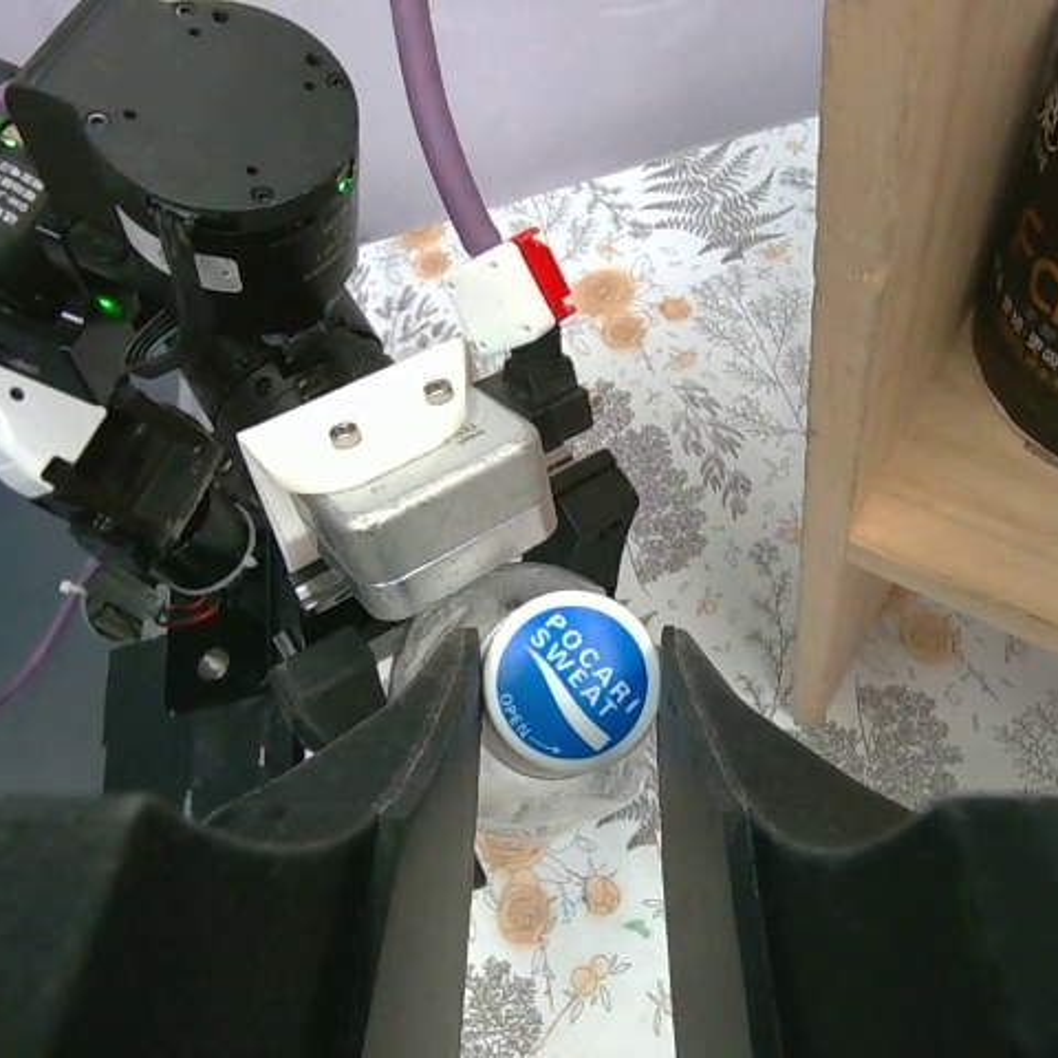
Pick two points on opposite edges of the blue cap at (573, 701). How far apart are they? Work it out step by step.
Physical span ~ 2.8 cm
Endpoints: (573, 591), (573, 774)
Apparent span = 774 - 591 = 183 px
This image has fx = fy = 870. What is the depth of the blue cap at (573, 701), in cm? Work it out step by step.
Depth = focal length * physical span / apparent span = 870 * 2.8 / 183 = 13.3 cm
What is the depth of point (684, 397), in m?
0.553
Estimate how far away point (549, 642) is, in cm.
13.4
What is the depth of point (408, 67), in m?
0.158
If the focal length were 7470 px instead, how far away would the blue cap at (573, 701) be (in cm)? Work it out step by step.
Depth = focal length * physical span / apparent span = 7470 * 2.8 / 183 = 114.3 cm
